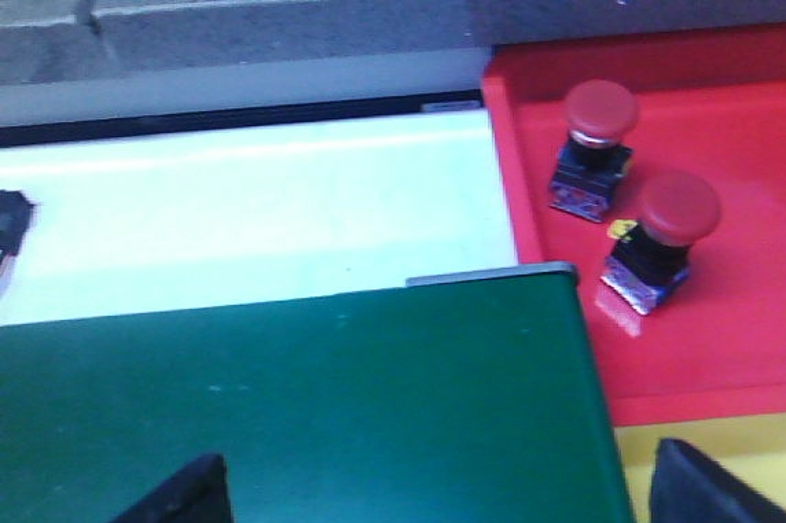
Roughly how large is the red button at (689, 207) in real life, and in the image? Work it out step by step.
Real span ≈ 3.5 cm
Opposite edges: (641, 207), (720, 207)
Span in the image = 720 − 641 = 79 px
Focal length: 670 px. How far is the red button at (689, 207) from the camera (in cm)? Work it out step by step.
Distance = focal length × real span ÷ span in the image = 670 × 3.5 ÷ 79 = 29.7 cm
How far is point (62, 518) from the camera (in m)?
0.26
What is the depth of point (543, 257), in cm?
36.0
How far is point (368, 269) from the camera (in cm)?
39.2
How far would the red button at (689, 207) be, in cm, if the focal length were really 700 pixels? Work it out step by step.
Distance = focal length × real span ÷ span in the image = 700 × 3.5 ÷ 79 = 31.0 cm
